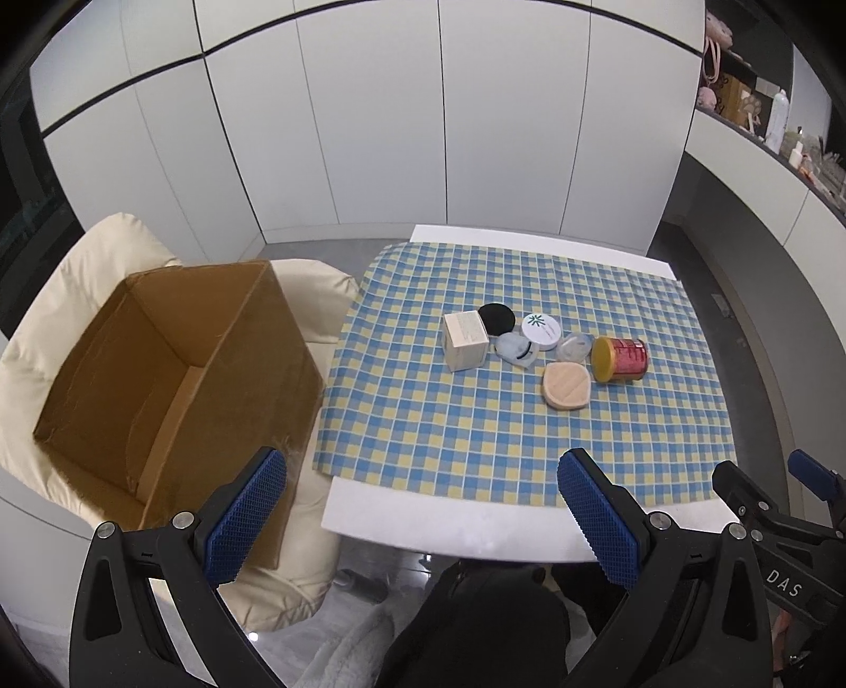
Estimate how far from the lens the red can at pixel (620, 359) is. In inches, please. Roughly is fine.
14 in.
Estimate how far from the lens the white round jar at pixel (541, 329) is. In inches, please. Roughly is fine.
17 in.
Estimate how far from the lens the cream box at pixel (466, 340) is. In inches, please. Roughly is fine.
15 in.
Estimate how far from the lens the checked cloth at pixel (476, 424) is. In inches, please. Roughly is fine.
14 in.
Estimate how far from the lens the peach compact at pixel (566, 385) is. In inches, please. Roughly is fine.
14 in.
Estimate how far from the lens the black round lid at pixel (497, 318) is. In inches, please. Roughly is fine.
17 in.
